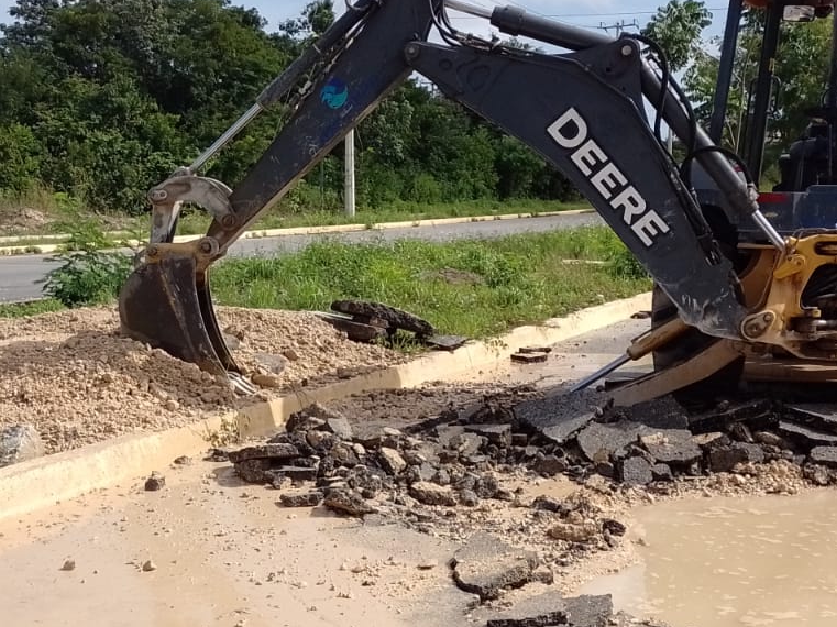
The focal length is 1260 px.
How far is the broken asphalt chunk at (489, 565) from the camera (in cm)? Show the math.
Endpoints: (457, 549), (530, 581)
Physical size ≈ 32.3 cm
Size in the image = √((530 - 457)² + (581 - 549)²) = 80 px
Depth = focal length × physical size / size in the image = 1260 × 32.3 / 80 = 508.7 cm
